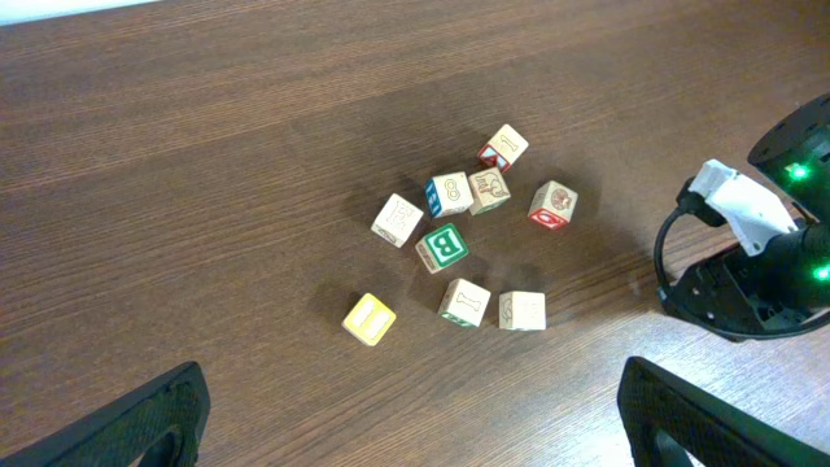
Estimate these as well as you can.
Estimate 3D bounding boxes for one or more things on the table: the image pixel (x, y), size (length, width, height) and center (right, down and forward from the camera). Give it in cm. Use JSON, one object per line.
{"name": "wooden alphabet block", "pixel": [464, 302], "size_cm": [3.3, 3.3, 3.1], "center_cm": [3.8, 6.0, 35.6]}
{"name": "wooden alphabet block", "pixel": [398, 217], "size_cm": [3.5, 3.1, 3.1], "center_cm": [-1.7, -0.8, 36.1]}
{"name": "wooden alphabet block", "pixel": [444, 247], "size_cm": [3.4, 3.1, 3.1], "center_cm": [2.1, 1.5, 36.4]}
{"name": "wooden alphabet block", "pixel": [518, 310], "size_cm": [3.2, 3.0, 3.0], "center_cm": [9.0, 6.8, 36.6]}
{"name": "wooden alphabet block", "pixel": [450, 193], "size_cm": [3.5, 3.3, 3.1], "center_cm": [2.8, -3.1, 37.8]}
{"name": "wooden alphabet block", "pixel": [489, 188], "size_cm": [3.5, 3.2, 3.1], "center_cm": [6.3, -3.5, 38.7]}
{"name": "wooden alphabet block", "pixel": [553, 205], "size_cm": [3.6, 3.3, 3.1], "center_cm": [12.8, -2.5, 40.0]}
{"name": "wooden alphabet block", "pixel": [507, 144], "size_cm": [3.6, 3.0, 3.2], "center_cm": [8.1, -7.7, 40.3]}

